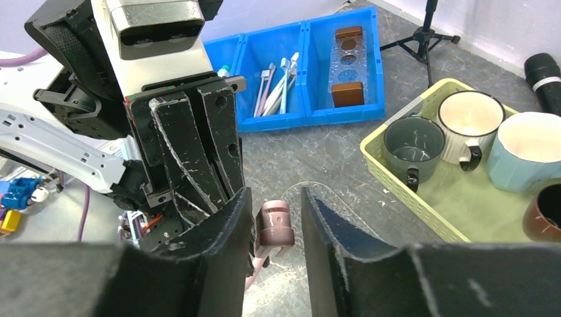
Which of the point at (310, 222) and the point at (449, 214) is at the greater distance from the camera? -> The point at (449, 214)
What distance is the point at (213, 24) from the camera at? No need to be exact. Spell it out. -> Seventy-five centimetres
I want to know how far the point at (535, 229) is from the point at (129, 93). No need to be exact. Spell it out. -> Fifty centimetres
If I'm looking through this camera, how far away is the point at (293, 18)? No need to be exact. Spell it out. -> Eighty-five centimetres
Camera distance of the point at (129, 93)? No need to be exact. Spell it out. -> Seventeen centimetres
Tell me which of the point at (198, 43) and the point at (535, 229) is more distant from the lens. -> The point at (535, 229)
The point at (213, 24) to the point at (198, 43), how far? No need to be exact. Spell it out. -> Sixty-five centimetres
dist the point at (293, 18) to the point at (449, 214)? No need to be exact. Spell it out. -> Sixty-eight centimetres
